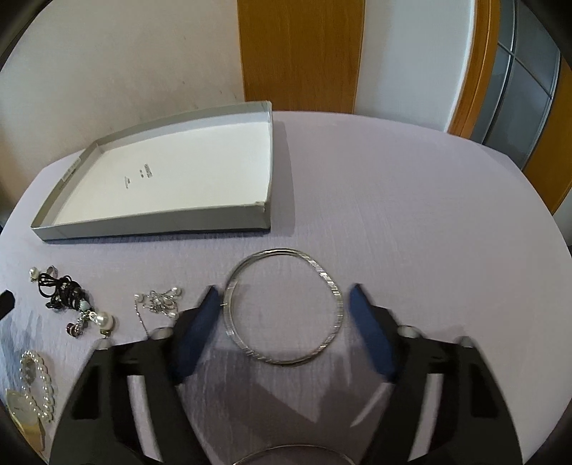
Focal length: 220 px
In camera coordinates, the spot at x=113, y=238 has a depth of 15.2 cm.
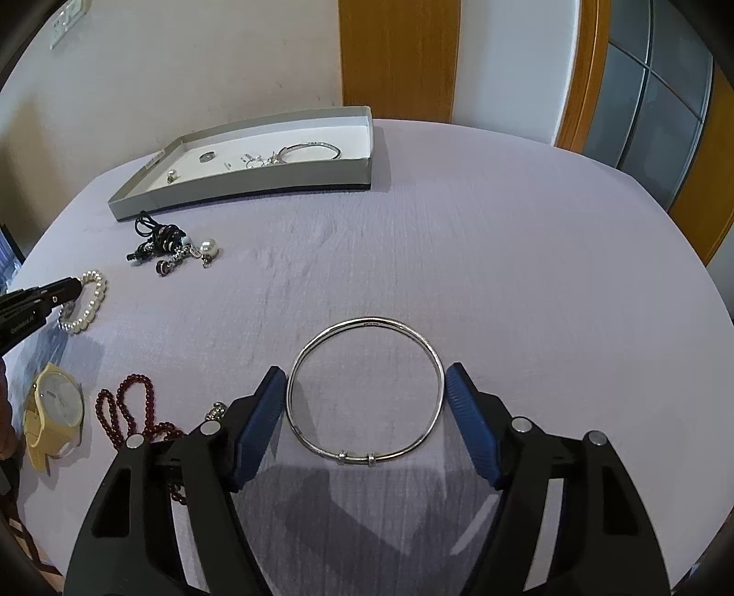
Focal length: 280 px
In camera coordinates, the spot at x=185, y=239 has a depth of 17.4 cm.
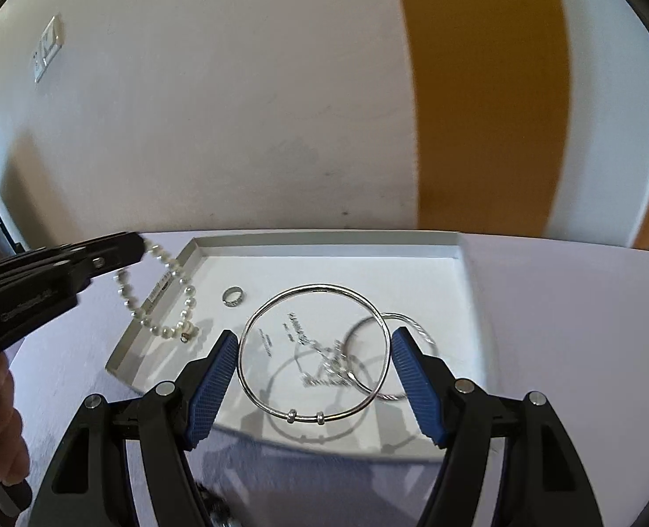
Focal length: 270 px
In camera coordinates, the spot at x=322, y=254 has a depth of 27.6 cm.
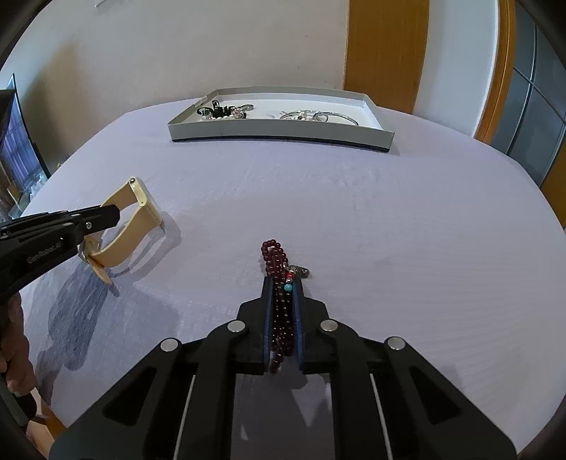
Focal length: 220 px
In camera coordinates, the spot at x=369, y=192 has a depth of 18.8 cm.
